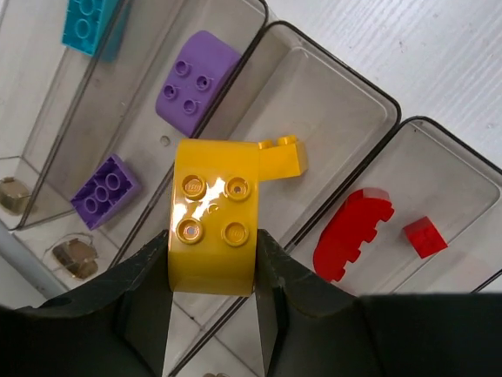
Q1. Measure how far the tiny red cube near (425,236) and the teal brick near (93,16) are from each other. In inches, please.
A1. ~10.3 in

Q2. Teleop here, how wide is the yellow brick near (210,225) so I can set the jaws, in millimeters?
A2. ~30 mm

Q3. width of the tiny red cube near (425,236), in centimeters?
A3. ~1.7 cm

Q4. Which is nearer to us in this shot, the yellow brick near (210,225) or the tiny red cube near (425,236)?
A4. The yellow brick

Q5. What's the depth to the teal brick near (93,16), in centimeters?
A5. ~23.9 cm

